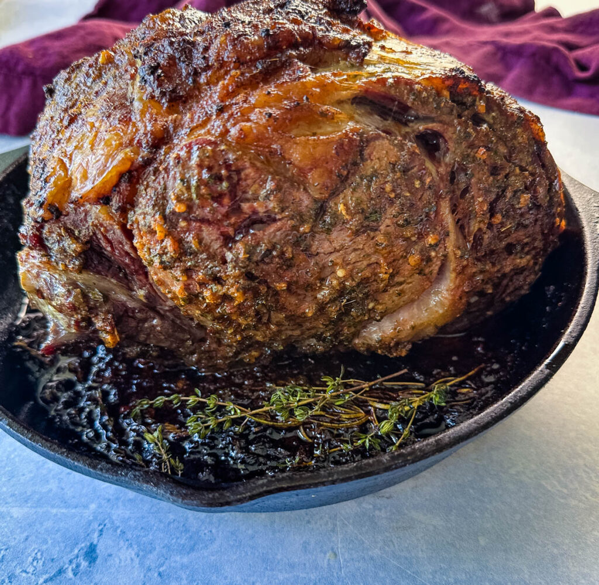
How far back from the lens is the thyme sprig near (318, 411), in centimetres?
33.1
